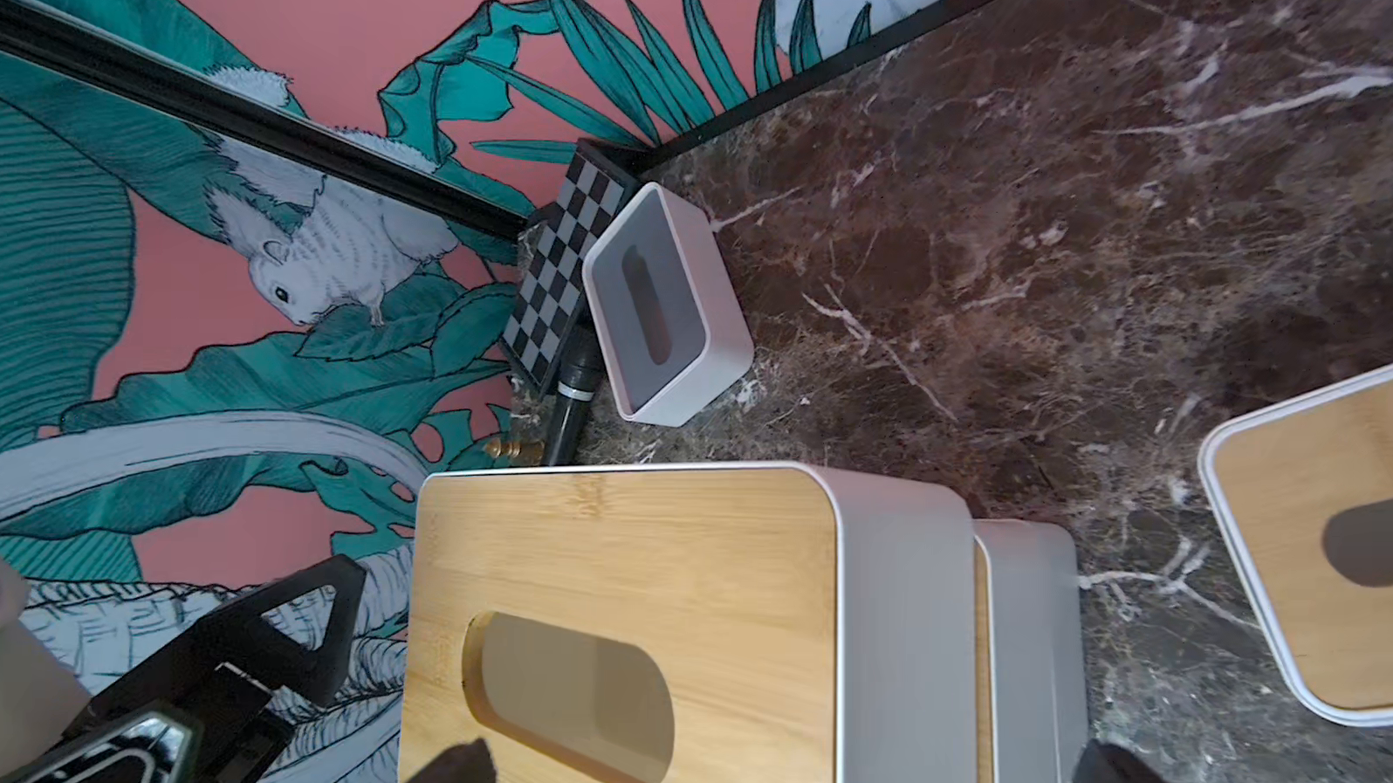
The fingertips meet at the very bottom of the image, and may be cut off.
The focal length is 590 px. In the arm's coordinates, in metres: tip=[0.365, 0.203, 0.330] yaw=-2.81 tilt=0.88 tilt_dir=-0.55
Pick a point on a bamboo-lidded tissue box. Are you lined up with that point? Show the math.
Bamboo-lidded tissue box: pixel (695, 639)
Spot straight below the gripper: (1111, 614)
Error right in the image ≈ -0.047 m
Error up in the image ≈ 0.013 m, after correcting for the viewing angle (in raw pixels, the point is below the landing spot)
Image right, in the arm's axes = (cos(yaw), sin(yaw)) = (cos(-2.81), sin(-2.81)) = (-0.946, -0.326)
Image up, in the arm's axes = (-sin(yaw), cos(yaw)) = (0.326, -0.946)
Move = error right · image right + error up · image up = -0.047 · (-0.946, -0.326) + 0.013 · (0.326, -0.946) = (0.049, 0.003) m
New position = tip + move = (0.365, 0.203) + (0.049, 0.003) = (0.414, 0.206) m
Distance to move = √(0.049² + 0.003²) = 0.049 m
Lined up (within 0.02 m)? 0.049 ≥ 0.02, so no
